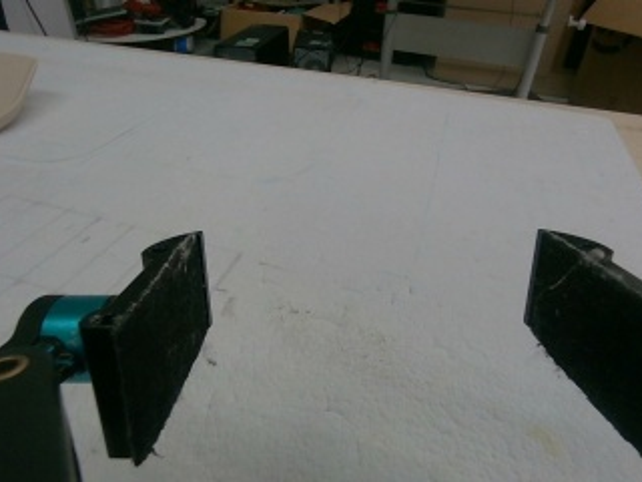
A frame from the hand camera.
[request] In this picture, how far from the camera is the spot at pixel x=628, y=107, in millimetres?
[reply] 1833 mm
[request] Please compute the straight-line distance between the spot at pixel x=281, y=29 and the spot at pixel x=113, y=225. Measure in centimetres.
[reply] 183.0 cm
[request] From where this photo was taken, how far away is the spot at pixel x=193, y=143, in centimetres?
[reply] 28.7 cm
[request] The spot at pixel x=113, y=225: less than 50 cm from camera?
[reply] yes
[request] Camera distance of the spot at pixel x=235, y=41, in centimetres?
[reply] 163.2 cm
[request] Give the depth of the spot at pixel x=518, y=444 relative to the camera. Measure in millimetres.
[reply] 133 mm
